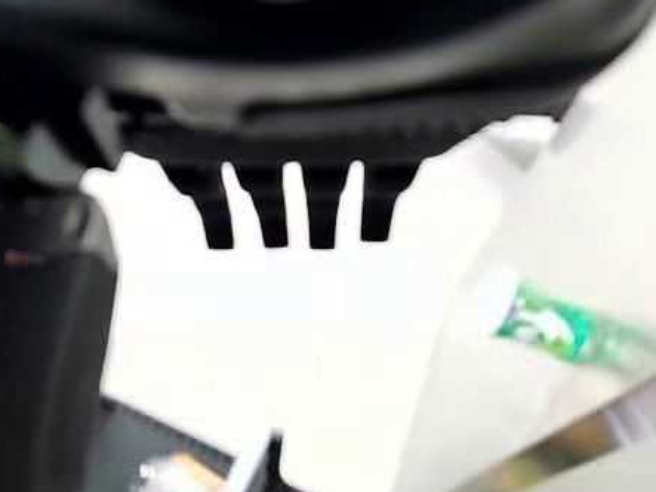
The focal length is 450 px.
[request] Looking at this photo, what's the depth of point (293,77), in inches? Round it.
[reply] It's roughly 2 inches from the lens.
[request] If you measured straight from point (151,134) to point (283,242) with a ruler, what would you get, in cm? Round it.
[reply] I'd say 7 centimetres.
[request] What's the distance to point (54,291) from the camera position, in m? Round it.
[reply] 0.06 metres.
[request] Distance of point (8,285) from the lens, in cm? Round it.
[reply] I'd estimate 6 centimetres.
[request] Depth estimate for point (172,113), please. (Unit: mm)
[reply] It's roughly 63 millimetres from the lens.
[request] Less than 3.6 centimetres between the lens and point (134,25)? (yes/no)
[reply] No.
